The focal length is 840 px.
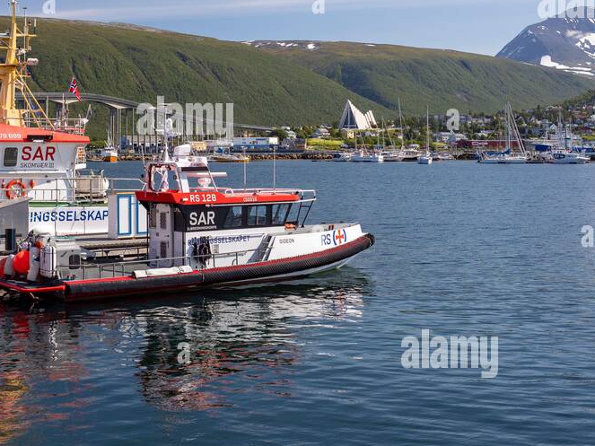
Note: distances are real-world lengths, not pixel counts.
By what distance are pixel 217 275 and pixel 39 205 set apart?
978 centimetres

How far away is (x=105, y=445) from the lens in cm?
1650

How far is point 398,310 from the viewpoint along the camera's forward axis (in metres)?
31.0

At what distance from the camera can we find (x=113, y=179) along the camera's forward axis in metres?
36.5

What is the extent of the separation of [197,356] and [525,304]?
14.3 meters

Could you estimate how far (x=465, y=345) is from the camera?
83.7 ft

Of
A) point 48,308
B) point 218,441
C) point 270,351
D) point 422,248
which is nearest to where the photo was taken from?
point 218,441

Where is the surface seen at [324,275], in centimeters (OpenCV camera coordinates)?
(111, 223, 3727)

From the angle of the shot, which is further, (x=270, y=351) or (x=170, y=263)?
(x=170, y=263)

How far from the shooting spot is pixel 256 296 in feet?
106

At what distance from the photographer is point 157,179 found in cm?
3253

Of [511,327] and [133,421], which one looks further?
[511,327]

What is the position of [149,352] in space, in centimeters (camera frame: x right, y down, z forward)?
(-419, 366, 2384)

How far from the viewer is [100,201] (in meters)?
38.6

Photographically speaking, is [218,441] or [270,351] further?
[270,351]

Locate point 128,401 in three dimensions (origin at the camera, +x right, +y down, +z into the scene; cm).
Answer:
(-389, 411, 1941)

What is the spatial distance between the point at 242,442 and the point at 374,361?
732 cm

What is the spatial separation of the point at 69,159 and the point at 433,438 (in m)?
25.7

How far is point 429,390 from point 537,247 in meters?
32.0

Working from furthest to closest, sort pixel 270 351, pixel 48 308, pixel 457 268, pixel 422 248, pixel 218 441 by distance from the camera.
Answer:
1. pixel 422 248
2. pixel 457 268
3. pixel 48 308
4. pixel 270 351
5. pixel 218 441

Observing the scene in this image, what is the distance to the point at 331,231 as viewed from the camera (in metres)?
35.7

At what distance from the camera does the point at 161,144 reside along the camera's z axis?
122ft

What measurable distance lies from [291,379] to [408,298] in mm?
12754
